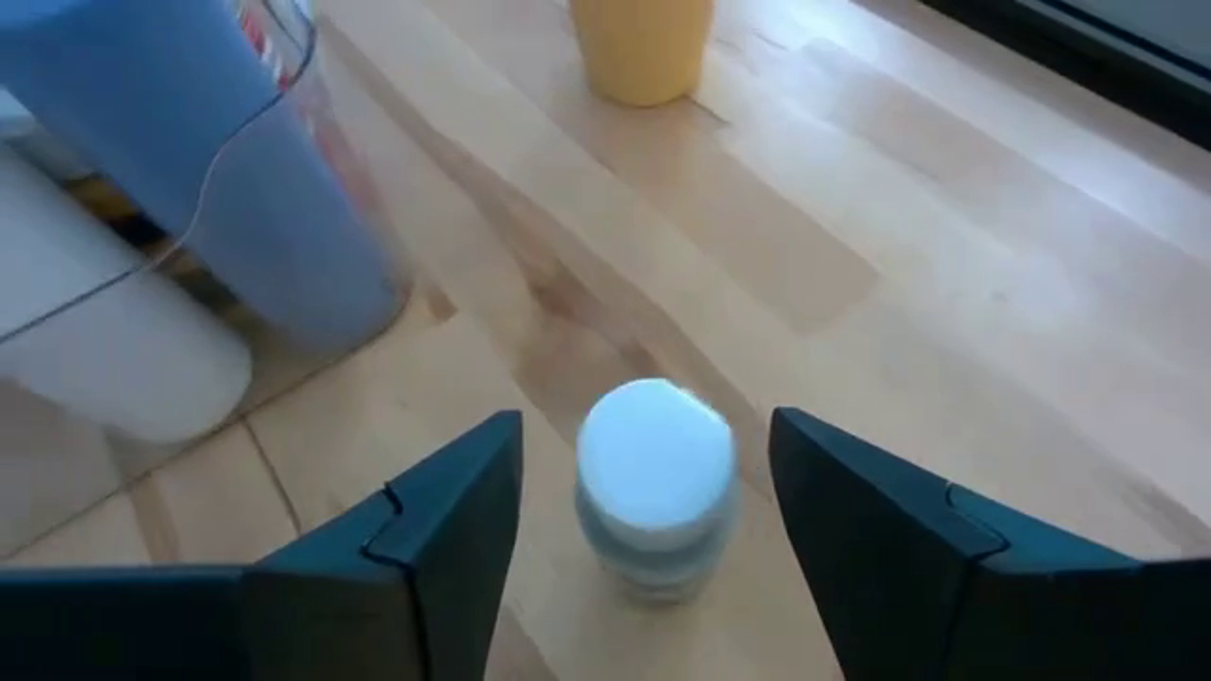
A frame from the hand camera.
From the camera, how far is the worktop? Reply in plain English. It's about 9.4in away.
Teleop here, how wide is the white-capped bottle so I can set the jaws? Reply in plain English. Somewhere near 1.1in.
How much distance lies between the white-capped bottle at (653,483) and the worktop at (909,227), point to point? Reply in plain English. They're about 7.5in apart.
